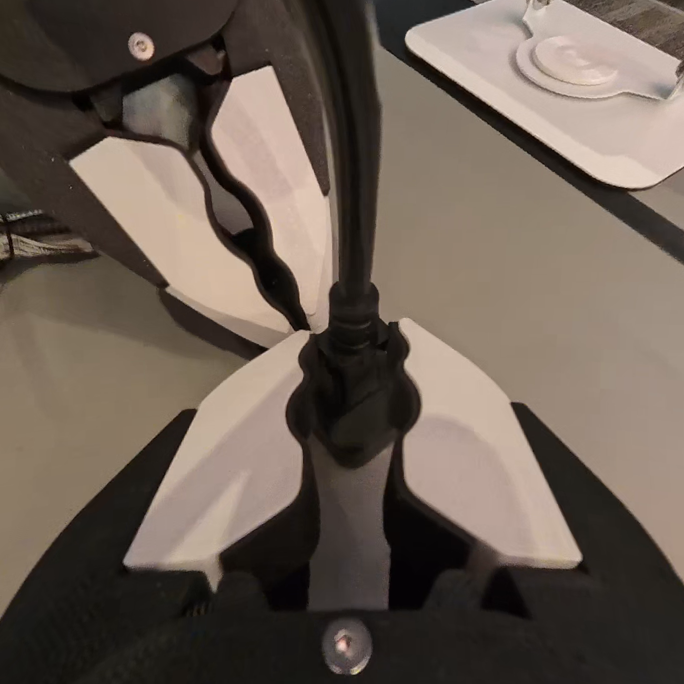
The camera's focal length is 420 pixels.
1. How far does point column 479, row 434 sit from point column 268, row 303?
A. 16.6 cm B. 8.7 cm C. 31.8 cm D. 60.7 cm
B. 8.7 cm
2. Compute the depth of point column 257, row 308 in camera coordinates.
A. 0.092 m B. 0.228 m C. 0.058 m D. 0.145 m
D. 0.145 m
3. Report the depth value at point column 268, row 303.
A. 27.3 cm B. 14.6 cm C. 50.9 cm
B. 14.6 cm
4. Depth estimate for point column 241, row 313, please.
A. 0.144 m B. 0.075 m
A. 0.144 m
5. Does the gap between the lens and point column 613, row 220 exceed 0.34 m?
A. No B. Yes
A. No
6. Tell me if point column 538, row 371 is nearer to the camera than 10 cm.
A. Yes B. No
B. No
